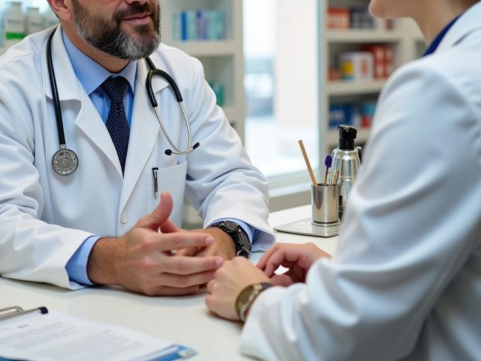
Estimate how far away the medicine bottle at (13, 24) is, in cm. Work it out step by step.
Opposite edges: (12, 1), (14, 43)
Real size across the line of sight: about 16.7 cm
Size in pixels = sqrt((14 - 12)^2 + (43 - 1)^2) = 42 px
Focal length: about 790 px
Depth = focal length * real size / size in pixels = 790 * 16.7 / 42 = 314.1 cm
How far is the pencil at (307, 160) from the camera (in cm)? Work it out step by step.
Opposite edges: (299, 139), (315, 186)
Real size across the line of sight: about 11.2 cm
Size in pixels = sqrt((315 - 299)^2 + (186 - 139)^2) = 50 px
Depth = focal length * real size / size in pixels = 790 * 11.2 / 50 = 177.0 cm
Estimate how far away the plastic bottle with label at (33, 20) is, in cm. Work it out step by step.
Opposite edges: (31, 6), (31, 34)
Real size across the line of sight: about 11.1 cm
Size in pixels = 34 - 6 = 28 px
Depth = focal length * real size / size in pixels = 790 * 11.1 / 28 = 313.2 cm
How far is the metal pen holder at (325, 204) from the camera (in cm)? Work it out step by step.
Opposite edges: (324, 184), (324, 225)
Real size across the line of sight: about 9.4 cm
Size in pixels = 225 - 184 = 41 px
Depth = focal length * real size / size in pixels = 790 * 9.4 / 41 = 181.1 cm
